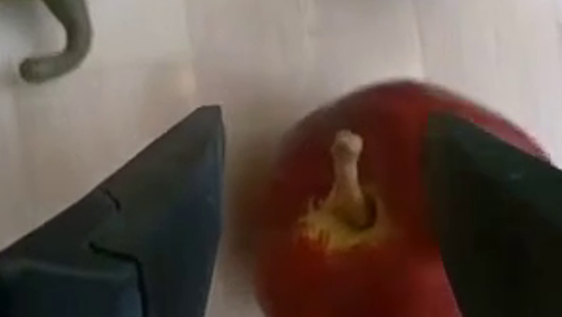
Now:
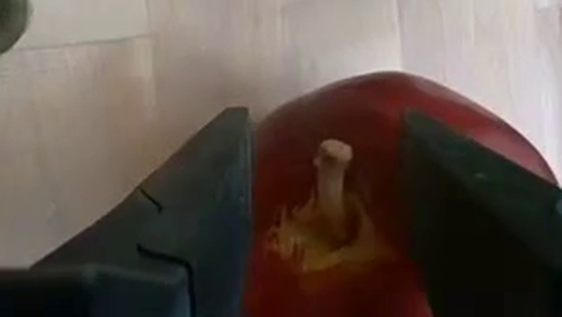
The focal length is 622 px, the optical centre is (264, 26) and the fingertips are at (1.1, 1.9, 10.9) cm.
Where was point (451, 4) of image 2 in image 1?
[470, 21]
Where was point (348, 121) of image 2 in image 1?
[364, 121]
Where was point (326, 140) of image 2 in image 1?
[338, 132]
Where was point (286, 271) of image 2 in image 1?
[314, 254]
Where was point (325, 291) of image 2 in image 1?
[347, 268]
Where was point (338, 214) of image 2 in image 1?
[356, 200]
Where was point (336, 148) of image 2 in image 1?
[348, 139]
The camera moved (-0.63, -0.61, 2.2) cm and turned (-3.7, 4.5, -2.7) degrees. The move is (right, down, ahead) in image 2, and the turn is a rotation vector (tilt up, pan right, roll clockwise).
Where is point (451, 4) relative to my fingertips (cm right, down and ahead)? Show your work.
Same point in image 1: (470, 21)
Lens distortion: small
Corrected for the turn = (470, 21) rotated by (3.7, -4.5, 2.7) degrees = (418, -10)
Disparity in x = 418 − 451 = -33 px
Pixels from centre = 418 − 264 = 154 px
Depth = (focal length × move right − pixels from centre × move ahead) ÷ disparity = (622 × (-0.63) − 154 × 2.2) ÷ (-33) = (-391.86 − 338.8) ÷ (-33) = -730.66 ÷ (-33) = 22.1 cm
Right of the camera = (x − centre x) × depth ÷ focal length = (451 − 264) × 22.1 ÷ 622 = 6.6 cm
Down from the camera = (y − centre y) × depth ÷ focal length = (4 − 26) × 22.1 ÷ 622 = -0.8 cm
Offset = (right, down, depth) − fingertips = (6.6, -0.8, 22.1) − (1.1, 1.9, 10.9) = (5.5, -2.7, 11.2) cm
Between the fingers? no
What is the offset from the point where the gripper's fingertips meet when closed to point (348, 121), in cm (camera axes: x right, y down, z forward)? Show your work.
Same point in image 1: (364, 121)
Lens distortion: small
Corrected for the turn = (364, 121) rotated by (3.7, -4.5, 2.7) degrees = (310, 83)
Disparity in x = 310 − 348 = -38 px
Pixels from centre = 310 − 264 = 46 px
Depth = (focal length × move right − pixels from centre × move ahead) ÷ disparity = (622 × (-0.63) − 46 × 2.2) ÷ (-38) = (-391.86 − 101.2) ÷ (-38) = -493.06 ÷ (-38) = 13.0 cm
Right of the camera = (x − centre x) × depth ÷ focal length = (348 − 264) × 13.0 ÷ 622 = 1.8 cm
Down from the camera = (y − centre y) × depth ÷ focal length = (121 − 26) × 13.0 ÷ 622 = 2.0 cm
Offset = (right, down, depth) − fingertips = (1.8, 2.0, 13.0) − (1.1, 1.9, 10.9) = (0.7, 0.1, 2.1) cm
Between the fingers? no
